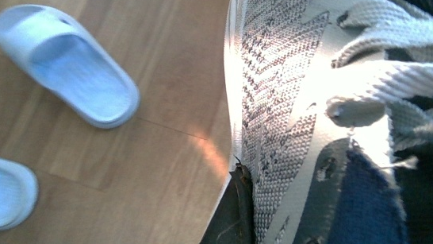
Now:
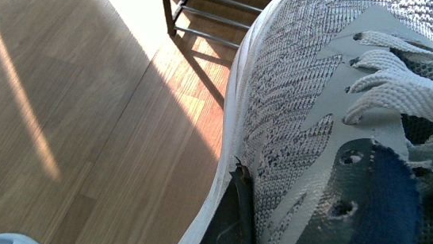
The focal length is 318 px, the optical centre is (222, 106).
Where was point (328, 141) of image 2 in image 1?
moved
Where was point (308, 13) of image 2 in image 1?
moved
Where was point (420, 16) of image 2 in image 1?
moved
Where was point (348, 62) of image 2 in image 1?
moved
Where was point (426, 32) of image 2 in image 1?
moved
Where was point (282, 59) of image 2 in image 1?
moved
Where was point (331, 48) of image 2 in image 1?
moved
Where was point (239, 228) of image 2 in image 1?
on the gripper
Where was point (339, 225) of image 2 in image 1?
on the gripper
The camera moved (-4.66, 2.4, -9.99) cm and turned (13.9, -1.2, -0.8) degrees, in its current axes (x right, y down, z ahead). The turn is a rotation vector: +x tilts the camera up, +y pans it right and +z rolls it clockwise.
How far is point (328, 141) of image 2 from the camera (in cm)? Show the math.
In image 1: it moved, so can't triangulate
Estimated depth ≈ 7.5 cm
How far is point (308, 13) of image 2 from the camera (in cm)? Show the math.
In image 1: it moved, so can't triangulate
Estimated depth ≈ 12.0 cm
